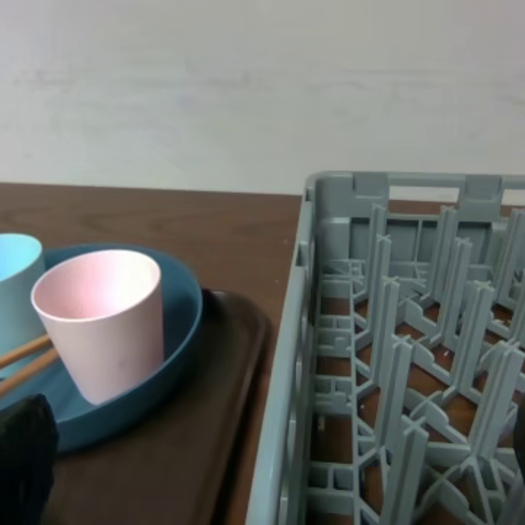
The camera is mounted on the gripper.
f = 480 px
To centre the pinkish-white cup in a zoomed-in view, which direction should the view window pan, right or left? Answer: left
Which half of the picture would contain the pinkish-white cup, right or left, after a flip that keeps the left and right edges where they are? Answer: left
